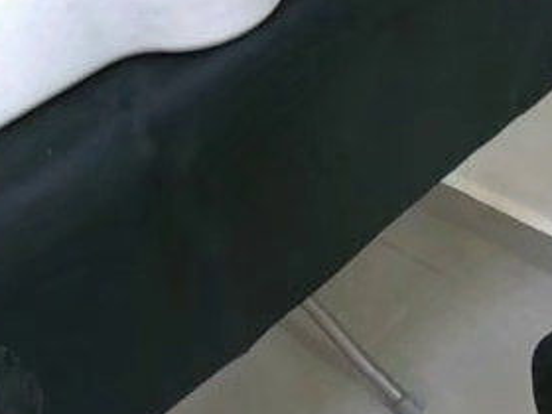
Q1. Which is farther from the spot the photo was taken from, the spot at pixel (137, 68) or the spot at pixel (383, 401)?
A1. The spot at pixel (383, 401)

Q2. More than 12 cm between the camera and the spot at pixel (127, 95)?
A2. Yep

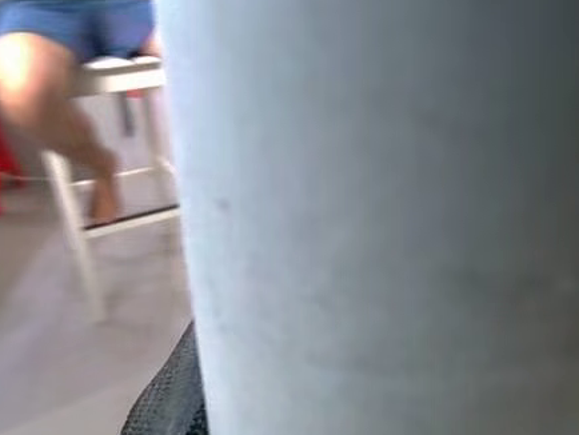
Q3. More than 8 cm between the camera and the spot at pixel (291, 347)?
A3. Nope

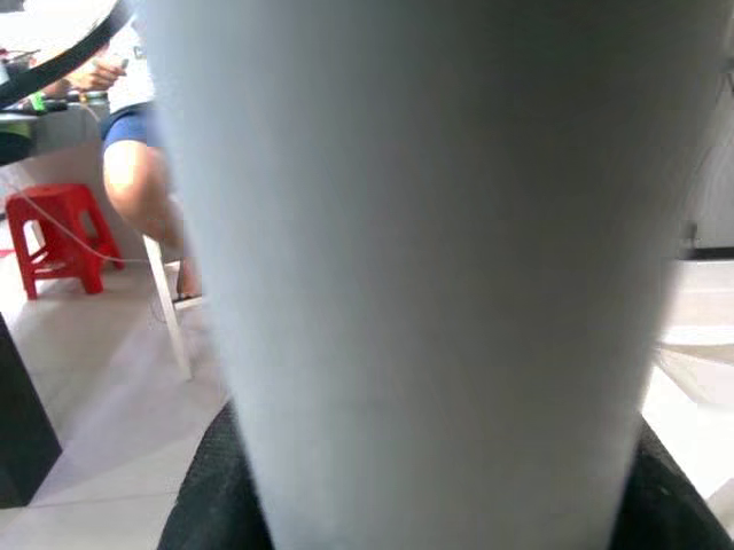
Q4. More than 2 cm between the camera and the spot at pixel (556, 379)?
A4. Yep

